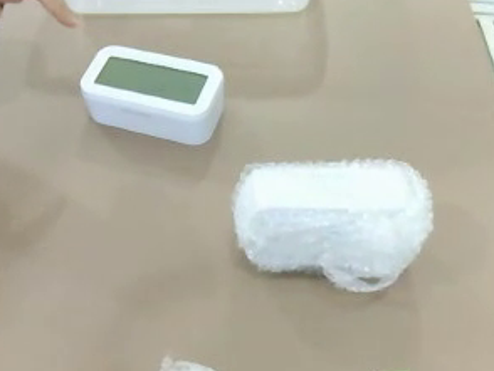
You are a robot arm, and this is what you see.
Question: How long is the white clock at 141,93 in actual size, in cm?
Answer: I'd say 14.2 centimetres.

